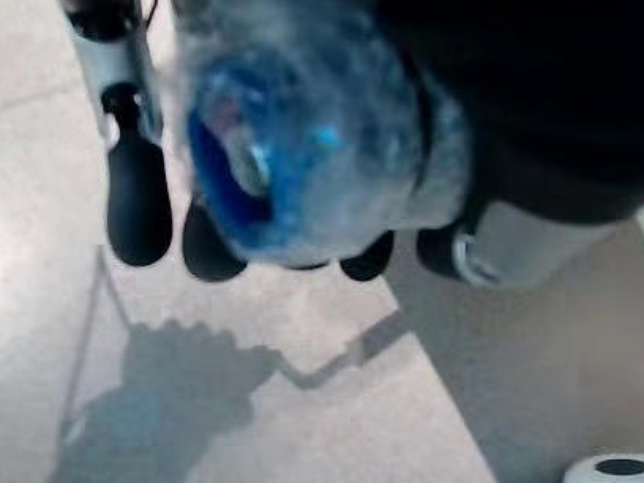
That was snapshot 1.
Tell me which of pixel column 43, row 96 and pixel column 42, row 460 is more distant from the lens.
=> pixel column 43, row 96
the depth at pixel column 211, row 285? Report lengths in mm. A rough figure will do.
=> 398 mm
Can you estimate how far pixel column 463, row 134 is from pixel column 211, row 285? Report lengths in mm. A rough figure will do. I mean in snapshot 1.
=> 342 mm
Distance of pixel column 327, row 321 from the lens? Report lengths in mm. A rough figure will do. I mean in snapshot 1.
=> 438 mm
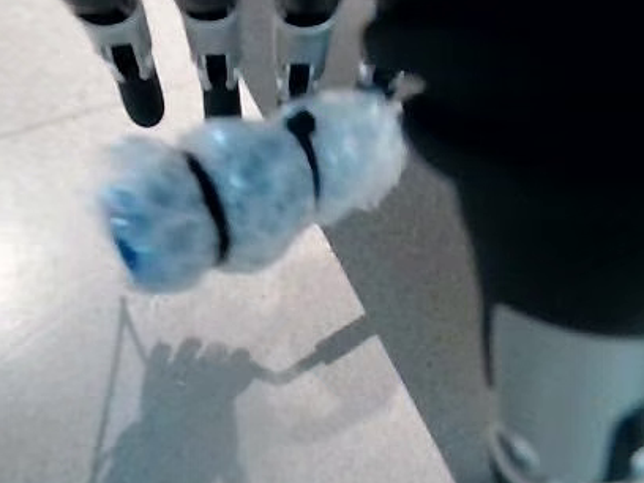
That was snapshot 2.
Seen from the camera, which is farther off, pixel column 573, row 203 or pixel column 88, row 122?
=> pixel column 88, row 122
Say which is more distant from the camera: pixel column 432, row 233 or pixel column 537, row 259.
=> pixel column 432, row 233
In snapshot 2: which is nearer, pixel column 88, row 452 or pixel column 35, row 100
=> pixel column 88, row 452
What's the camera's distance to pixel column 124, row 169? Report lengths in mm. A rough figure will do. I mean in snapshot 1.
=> 115 mm
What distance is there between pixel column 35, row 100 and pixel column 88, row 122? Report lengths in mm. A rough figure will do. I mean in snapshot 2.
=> 49 mm
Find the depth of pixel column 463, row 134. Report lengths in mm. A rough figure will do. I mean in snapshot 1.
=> 79 mm
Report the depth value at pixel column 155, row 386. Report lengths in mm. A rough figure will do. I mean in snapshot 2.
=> 409 mm
